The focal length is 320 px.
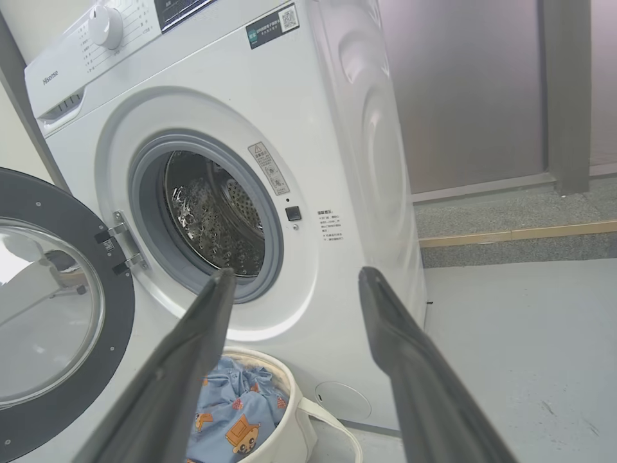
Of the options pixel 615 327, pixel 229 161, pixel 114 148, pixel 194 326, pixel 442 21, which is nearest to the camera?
pixel 194 326

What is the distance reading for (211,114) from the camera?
456mm

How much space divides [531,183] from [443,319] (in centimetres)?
66.3

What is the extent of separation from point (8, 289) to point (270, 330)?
43.5 centimetres

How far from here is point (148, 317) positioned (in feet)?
2.493

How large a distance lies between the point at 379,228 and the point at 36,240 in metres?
0.571

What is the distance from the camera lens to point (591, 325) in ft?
2.327

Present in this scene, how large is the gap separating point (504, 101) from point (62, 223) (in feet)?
4.525

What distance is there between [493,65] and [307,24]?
3.516 ft

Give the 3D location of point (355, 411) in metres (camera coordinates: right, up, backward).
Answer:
(0.088, -0.339, -0.597)

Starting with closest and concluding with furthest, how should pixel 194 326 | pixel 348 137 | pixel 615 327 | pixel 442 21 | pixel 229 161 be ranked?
pixel 194 326 < pixel 348 137 < pixel 229 161 < pixel 615 327 < pixel 442 21

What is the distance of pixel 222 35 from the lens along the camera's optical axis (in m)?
0.384

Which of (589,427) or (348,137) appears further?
(589,427)

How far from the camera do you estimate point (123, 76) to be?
0.472 metres

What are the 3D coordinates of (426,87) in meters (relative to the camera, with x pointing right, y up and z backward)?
(0.449, 0.553, -1.213)

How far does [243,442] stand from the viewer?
18.45 inches

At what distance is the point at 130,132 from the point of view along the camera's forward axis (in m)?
0.532

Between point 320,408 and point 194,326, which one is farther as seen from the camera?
point 320,408

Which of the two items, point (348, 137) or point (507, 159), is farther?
point (507, 159)

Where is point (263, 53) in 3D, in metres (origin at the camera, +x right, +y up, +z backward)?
(-0.055, 0.214, -0.374)

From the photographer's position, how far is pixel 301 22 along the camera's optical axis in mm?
346

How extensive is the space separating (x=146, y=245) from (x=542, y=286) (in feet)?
3.327

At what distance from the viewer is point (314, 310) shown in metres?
0.524
